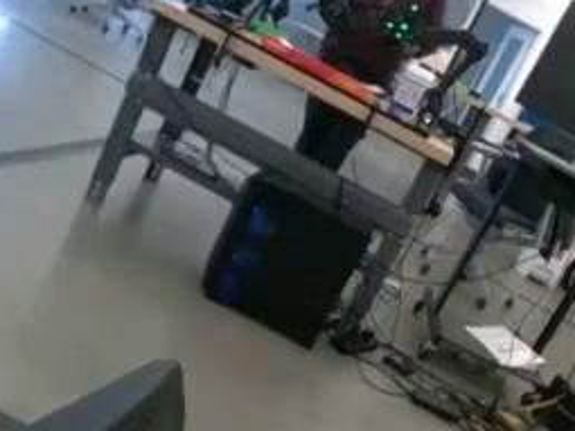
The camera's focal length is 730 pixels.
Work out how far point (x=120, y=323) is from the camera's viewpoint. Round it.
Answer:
about 196 cm
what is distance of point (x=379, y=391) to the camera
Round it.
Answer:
about 222 cm
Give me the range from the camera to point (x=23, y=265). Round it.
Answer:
about 204 cm
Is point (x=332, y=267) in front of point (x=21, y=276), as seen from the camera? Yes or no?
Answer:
no
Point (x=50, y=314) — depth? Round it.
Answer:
about 188 cm
